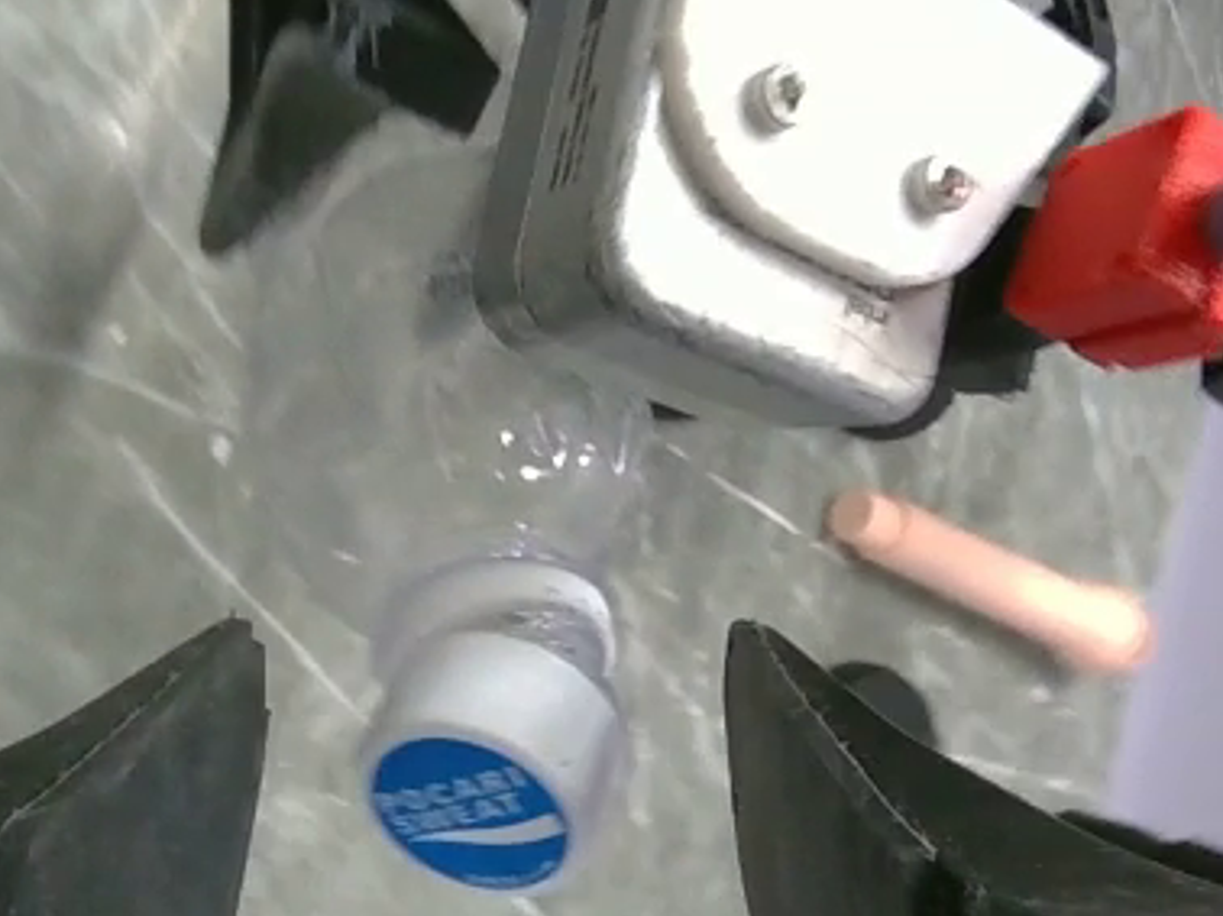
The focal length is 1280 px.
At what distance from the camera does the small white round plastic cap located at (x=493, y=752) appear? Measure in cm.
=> 14.2 cm.
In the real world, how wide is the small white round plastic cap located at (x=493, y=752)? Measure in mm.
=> 28 mm.
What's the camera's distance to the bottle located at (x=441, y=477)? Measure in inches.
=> 6.6 in.
